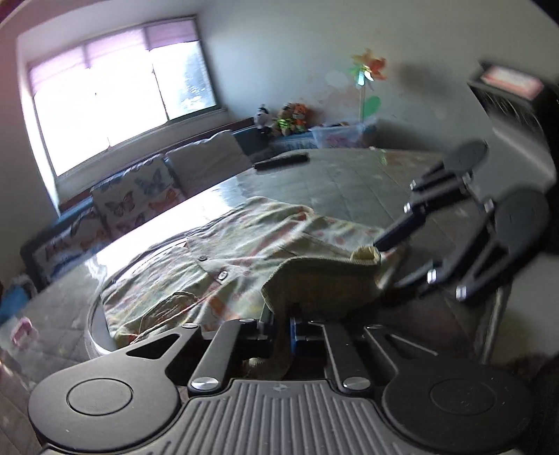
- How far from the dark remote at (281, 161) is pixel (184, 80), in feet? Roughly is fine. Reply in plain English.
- ~9ft
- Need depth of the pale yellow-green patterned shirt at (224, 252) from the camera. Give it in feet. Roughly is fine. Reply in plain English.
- That's 1ft.
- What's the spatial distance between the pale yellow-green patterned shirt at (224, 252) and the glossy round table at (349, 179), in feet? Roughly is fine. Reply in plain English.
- Approximately 1ft.
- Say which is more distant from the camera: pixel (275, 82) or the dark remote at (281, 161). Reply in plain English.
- Pixel (275, 82) sits farther back.
